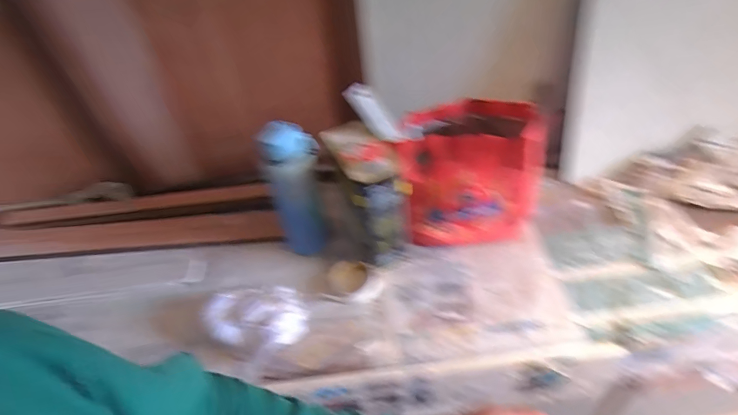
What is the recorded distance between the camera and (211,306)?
790 mm

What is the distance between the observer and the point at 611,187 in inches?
37.24

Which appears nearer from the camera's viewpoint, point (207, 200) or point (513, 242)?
point (513, 242)

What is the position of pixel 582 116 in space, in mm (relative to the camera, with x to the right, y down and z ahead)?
(470, -201, 899)

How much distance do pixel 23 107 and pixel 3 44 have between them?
188 mm

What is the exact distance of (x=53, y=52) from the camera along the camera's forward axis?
2.742 ft

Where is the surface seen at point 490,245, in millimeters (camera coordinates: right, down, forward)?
(261, 82, 877)

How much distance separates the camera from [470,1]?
1074 millimetres

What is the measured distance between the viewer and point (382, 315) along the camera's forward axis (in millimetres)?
775

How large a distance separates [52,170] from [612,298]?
139.8cm

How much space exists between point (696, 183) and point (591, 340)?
19.32 inches

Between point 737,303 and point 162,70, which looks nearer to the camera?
point 737,303

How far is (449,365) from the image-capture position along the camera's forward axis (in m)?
0.722

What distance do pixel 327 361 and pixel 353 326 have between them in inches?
3.08

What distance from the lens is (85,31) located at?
78.0cm

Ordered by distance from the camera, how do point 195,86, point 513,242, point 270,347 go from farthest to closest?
point 195,86, point 513,242, point 270,347

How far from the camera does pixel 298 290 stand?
2.759 feet

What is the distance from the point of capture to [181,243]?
0.980 m

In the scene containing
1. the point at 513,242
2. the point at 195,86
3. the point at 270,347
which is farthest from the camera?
the point at 195,86

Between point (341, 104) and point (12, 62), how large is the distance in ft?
2.442

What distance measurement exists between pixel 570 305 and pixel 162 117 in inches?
39.99

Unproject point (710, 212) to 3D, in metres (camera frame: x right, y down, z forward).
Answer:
(0.722, 0.011, 0.862)

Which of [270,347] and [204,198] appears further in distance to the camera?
[204,198]
